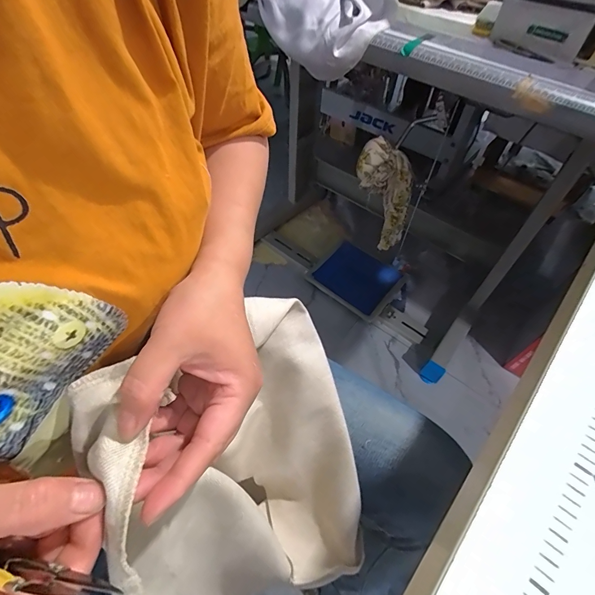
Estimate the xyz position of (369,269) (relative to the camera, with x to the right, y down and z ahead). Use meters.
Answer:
(0.247, -0.097, 1.184)

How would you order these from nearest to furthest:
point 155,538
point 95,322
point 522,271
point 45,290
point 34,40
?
point 34,40 → point 45,290 → point 95,322 → point 155,538 → point 522,271

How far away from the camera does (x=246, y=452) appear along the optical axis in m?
0.358

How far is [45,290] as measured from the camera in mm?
163

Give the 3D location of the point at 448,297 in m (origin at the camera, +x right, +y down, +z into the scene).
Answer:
(0.506, 0.001, 1.160)

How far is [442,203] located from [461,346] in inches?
27.24

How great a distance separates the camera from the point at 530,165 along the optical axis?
1.966m

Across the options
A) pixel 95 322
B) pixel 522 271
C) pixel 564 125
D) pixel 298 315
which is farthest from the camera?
pixel 522 271

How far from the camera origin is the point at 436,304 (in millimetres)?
1197

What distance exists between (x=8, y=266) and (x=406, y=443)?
33.7 cm

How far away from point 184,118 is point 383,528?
404 millimetres

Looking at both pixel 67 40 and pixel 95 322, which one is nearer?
pixel 67 40

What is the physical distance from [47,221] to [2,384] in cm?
7.8

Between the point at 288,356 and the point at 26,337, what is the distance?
225mm

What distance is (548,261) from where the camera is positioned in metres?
1.394

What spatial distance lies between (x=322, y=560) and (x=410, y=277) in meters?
0.985

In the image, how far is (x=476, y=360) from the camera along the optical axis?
109.6cm

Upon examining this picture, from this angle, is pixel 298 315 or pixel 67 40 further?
pixel 298 315

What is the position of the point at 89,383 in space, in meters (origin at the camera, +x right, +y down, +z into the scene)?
(-0.117, 0.048, 0.195)

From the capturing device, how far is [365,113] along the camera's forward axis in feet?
5.268

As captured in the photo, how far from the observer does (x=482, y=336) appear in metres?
1.113

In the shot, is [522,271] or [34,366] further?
[522,271]

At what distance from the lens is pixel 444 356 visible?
109.7cm
